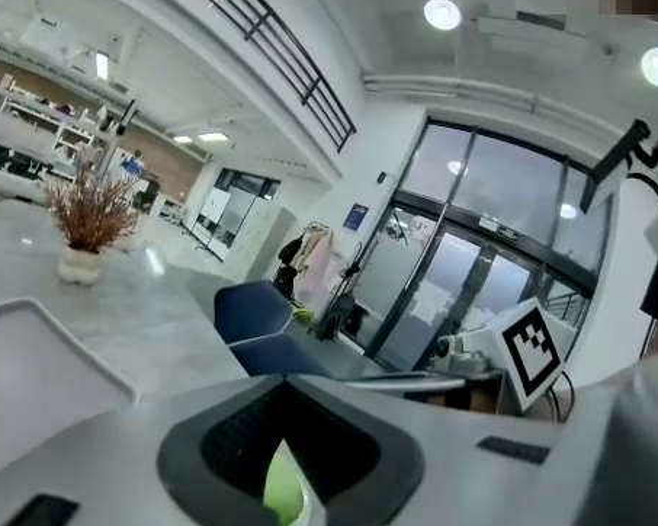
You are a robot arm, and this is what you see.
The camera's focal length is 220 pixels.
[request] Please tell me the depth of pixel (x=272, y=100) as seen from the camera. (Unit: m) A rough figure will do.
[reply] 2.4
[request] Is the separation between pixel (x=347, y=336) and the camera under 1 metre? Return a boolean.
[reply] False
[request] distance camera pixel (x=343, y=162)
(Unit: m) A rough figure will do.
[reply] 4.0
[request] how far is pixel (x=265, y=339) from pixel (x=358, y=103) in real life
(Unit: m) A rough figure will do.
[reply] 5.0
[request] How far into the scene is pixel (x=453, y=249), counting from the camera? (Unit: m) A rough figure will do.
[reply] 3.3
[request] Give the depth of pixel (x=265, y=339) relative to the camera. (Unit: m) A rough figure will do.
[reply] 0.5
